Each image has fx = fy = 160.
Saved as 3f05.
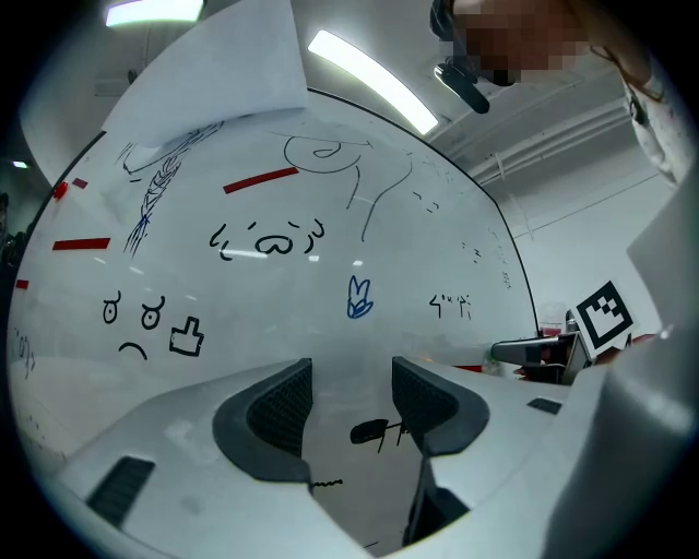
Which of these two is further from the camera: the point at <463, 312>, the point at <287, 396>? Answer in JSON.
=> {"value": "point at <463, 312>"}
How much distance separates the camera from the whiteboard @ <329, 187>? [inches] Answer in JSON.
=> {"value_in": 6.7}
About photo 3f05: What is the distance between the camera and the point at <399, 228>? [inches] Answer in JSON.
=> {"value_in": 7.6}
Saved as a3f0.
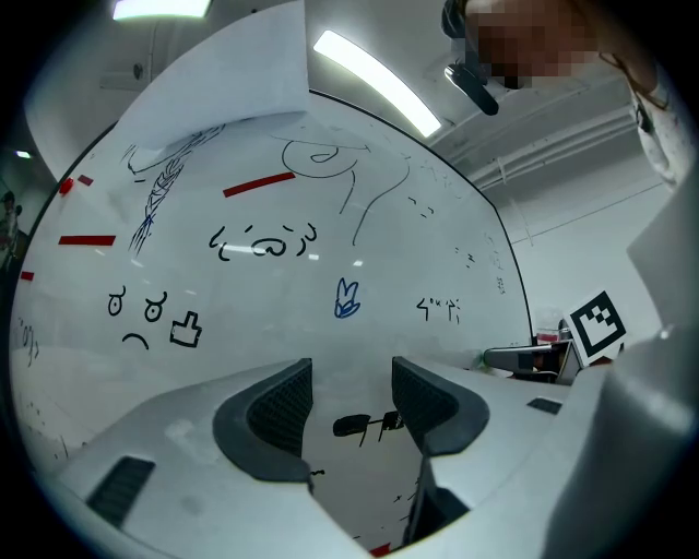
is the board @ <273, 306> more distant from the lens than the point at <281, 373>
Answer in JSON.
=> {"value": true}
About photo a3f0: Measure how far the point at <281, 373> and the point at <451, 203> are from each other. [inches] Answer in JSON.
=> {"value_in": 17.0}
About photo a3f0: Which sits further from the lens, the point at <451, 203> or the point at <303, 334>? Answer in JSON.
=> {"value": "point at <451, 203>"}
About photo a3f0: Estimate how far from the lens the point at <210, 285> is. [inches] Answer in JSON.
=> {"value_in": 4.1}
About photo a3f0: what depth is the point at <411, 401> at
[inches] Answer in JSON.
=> {"value_in": 3.4}
